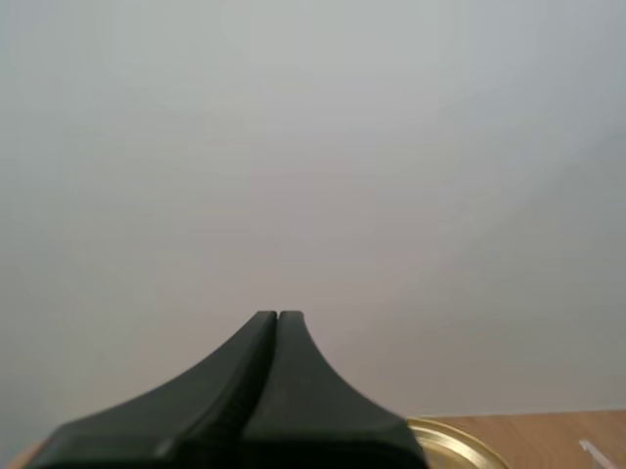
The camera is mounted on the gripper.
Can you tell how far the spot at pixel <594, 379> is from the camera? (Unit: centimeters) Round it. Maybe 49 centimeters.
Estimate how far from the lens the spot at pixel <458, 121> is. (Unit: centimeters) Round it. The depth is 46 centimeters.
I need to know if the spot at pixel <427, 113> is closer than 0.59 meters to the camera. Yes.
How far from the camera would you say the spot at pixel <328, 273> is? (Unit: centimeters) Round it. Roughly 48 centimeters.
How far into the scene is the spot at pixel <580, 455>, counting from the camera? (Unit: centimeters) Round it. It's 47 centimeters away.
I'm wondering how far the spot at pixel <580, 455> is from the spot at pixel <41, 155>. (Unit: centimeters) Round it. I'd say 76 centimeters.
